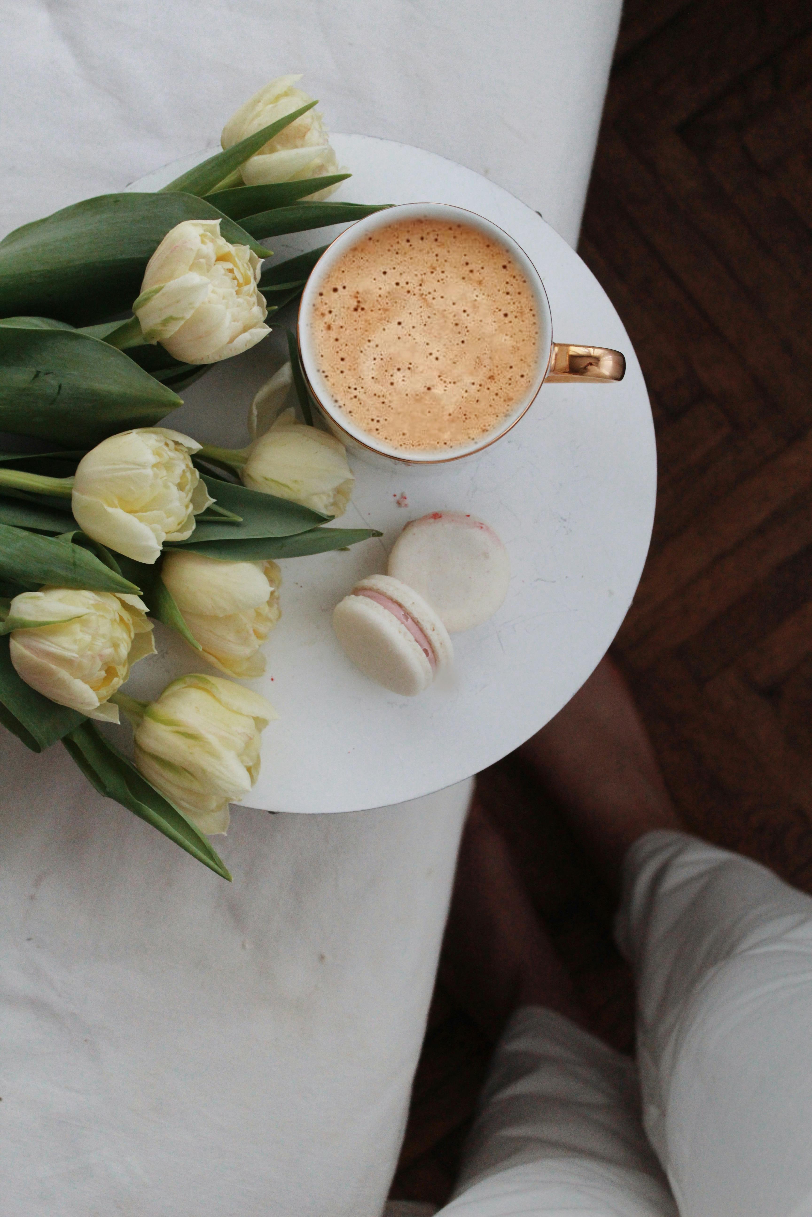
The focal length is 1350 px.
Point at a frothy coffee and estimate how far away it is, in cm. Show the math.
Position in the image: (426, 335)
Edges: (409, 220), (441, 449)
Size in pixels = sqrt((441 - 409)^2 + (449 - 220)^2) = 231 px
Actual size ≈ 8.3 cm
Distance = focal length * actual size / size in pixels = 1350 * 8.3 / 231 = 48.5 cm
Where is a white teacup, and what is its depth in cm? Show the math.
Position in the image: (544, 364)
Edges: (298, 328), (625, 362)
Size in pixels = sqrt((625 - 298)^2 + (362 - 328)^2) = 329 px
Actual size ≈ 11.7 cm
Distance = focal length * actual size / size in pixels = 1350 * 11.7 / 329 = 48.0 cm
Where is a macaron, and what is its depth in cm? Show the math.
Position in the image: (392, 634)
Edges: (351, 592), (434, 678)
Size in pixels = sqrt((434 - 351)^2 + (678 - 592)^2) = 120 px
Actual size ≈ 4.4 cm
Distance = focal length * actual size / size in pixels = 1350 * 4.4 / 120 = 49.5 cm
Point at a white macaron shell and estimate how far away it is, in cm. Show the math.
Position in the image: (453, 567)
Edges: (409, 523), (497, 609)
Size in pixels = sqrt((497 - 409)^2 + (609 - 523)^2) = 123 px
Actual size ≈ 4.6 cm
Distance = focal length * actual size / size in pixels = 1350 * 4.6 / 123 = 50.5 cm
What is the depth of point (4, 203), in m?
0.541
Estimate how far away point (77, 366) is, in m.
0.439
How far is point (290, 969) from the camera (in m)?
0.597
